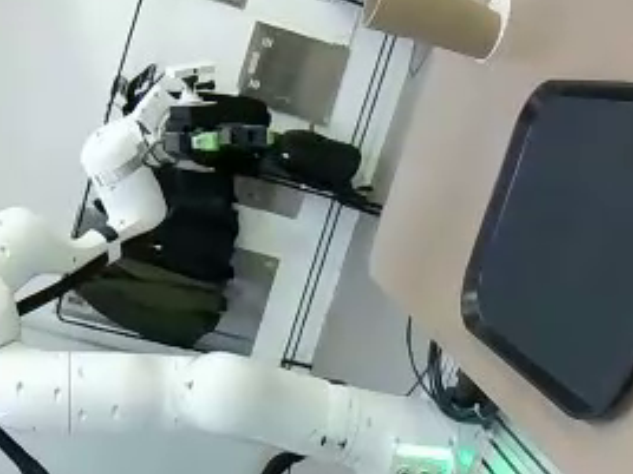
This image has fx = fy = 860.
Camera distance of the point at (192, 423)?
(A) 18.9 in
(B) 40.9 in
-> (B) 40.9 in
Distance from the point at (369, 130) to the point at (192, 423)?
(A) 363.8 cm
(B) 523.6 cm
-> (A) 363.8 cm
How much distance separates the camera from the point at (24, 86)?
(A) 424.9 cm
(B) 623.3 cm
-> (A) 424.9 cm
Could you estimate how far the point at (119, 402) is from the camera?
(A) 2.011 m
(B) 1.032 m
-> (B) 1.032 m
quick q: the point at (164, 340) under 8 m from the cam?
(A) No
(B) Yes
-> (B) Yes
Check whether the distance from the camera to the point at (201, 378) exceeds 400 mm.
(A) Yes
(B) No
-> (A) Yes
